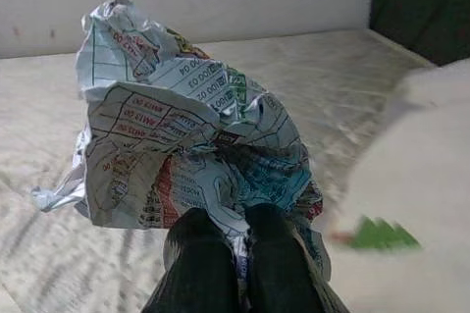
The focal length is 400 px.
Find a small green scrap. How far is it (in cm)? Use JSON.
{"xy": [377, 232], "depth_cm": 26.4}
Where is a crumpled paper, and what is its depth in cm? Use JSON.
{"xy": [183, 148], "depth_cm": 10.4}
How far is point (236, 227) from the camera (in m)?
0.087
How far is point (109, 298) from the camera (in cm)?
39.9
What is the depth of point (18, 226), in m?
0.517
